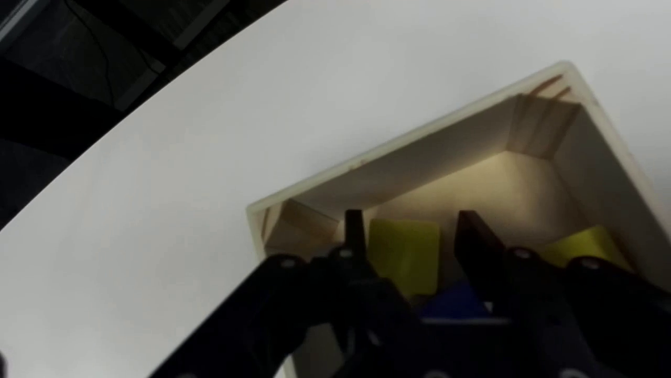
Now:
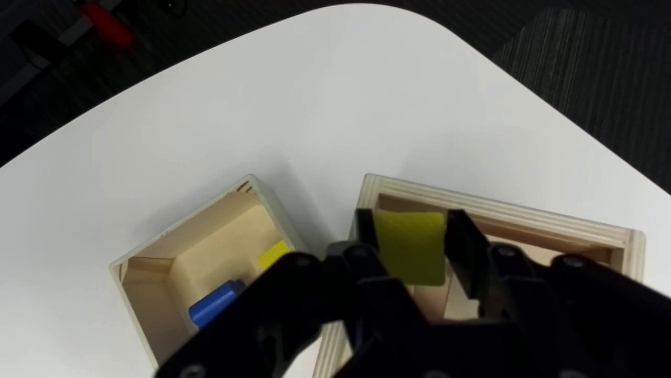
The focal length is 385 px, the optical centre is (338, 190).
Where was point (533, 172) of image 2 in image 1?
out of view
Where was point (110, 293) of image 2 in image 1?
hidden
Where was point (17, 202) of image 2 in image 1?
[109, 192]
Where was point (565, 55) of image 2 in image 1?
out of view
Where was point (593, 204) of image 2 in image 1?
out of view
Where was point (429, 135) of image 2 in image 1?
out of view
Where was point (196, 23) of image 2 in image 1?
hidden
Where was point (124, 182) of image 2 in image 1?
[252, 160]
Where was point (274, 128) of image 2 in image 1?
[512, 55]
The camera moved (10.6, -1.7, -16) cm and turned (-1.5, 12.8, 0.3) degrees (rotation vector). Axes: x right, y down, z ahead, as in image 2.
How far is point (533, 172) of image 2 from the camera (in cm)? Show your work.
In image 1: out of view, so can't triangulate
Depth by eye ≈ 33.9 cm
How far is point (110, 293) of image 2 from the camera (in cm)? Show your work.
In image 1: hidden, so can't triangulate
Depth by eye ≈ 36.1 cm
